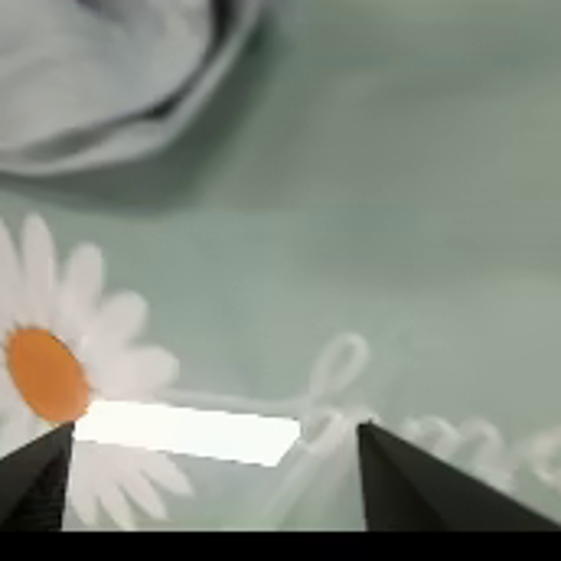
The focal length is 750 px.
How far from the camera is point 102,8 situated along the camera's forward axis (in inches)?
8.15

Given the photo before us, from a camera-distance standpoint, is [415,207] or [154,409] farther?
[154,409]

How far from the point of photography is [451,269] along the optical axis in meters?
0.19

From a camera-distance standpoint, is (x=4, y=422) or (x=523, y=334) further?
(x=4, y=422)

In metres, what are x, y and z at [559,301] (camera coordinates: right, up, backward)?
(0.064, -0.005, -0.181)

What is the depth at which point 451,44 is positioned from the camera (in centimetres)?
17.1

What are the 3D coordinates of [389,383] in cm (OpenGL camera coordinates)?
(3.0, -2.9, -21.3)

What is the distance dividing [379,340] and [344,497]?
0.06m

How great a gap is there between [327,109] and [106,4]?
7.1 cm

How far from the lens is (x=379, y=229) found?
0.644 feet

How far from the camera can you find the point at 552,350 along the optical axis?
0.19 metres

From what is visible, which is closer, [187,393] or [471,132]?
[471,132]

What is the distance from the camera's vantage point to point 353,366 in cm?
21.6

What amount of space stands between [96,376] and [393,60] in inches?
6.13

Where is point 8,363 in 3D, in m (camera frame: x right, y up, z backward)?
(-0.108, -0.033, -0.289)

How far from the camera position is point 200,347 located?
0.786ft

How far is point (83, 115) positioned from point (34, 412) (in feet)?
0.43

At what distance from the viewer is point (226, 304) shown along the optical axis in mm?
228

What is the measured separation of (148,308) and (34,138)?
0.07m

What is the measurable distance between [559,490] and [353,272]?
0.08m

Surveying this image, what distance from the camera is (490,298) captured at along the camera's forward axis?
190 mm
